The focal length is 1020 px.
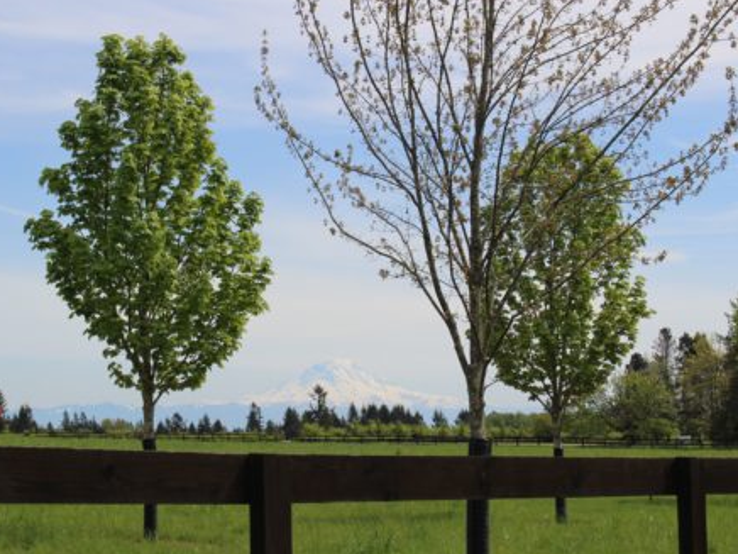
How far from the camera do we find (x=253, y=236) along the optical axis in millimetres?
19777

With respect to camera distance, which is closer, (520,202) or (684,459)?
(684,459)

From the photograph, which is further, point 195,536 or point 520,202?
point 195,536

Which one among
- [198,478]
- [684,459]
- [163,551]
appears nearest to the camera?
[198,478]

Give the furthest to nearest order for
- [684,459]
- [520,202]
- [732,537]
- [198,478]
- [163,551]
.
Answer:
[732,537]
[163,551]
[520,202]
[684,459]
[198,478]

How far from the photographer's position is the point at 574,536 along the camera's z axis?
20431mm

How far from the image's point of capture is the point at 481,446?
10406 mm

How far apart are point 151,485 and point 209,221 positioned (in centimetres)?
1470

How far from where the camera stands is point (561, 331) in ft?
72.0

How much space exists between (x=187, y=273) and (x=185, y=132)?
2.66 metres

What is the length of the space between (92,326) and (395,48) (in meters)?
10.3

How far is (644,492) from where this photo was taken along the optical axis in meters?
6.17

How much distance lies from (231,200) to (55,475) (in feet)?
52.1

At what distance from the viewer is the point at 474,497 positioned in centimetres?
533

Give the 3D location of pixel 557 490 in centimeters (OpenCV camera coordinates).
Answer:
(105, 119, 574)

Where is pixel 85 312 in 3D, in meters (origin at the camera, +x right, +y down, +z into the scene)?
(-5.23, 0.66, 18.55)

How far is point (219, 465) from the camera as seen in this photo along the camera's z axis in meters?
4.55

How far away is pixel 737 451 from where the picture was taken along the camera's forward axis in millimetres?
72548

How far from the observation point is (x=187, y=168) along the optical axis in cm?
1900

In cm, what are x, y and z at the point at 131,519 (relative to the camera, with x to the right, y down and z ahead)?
(-541, 551, 2296)

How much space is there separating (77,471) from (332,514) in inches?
859

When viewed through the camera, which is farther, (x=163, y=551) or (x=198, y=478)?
(x=163, y=551)

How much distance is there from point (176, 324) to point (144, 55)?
5.33 metres
